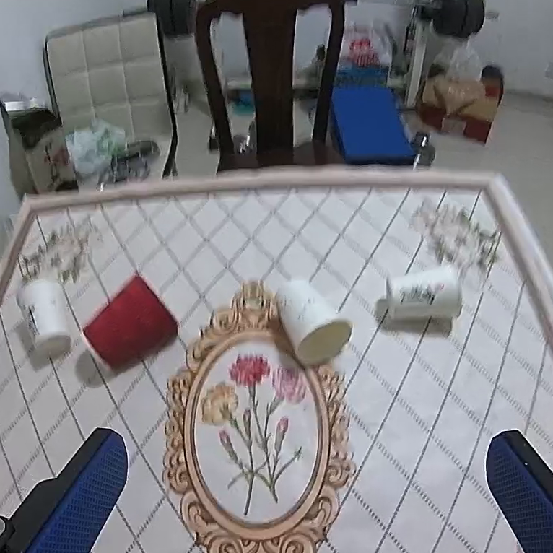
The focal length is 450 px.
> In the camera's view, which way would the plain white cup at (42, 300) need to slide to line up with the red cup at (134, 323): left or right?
Right.
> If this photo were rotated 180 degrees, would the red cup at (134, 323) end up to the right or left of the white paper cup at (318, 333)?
Right.
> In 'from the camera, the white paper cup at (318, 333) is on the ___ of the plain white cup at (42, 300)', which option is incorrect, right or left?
Left.
